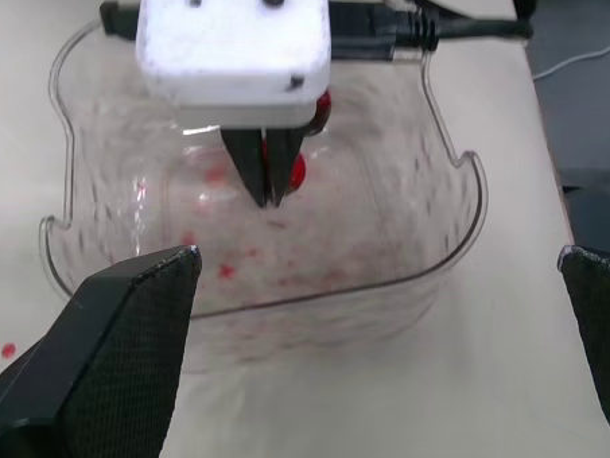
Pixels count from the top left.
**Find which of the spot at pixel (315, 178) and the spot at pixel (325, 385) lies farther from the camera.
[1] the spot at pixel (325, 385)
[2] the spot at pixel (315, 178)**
2

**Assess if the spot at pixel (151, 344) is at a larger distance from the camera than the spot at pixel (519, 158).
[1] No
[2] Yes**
1

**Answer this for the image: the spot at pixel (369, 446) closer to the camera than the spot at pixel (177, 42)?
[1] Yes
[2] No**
2

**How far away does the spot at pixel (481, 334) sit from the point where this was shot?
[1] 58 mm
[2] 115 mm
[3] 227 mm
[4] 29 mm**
3

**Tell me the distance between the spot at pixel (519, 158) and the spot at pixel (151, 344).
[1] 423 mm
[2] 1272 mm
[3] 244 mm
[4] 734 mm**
3

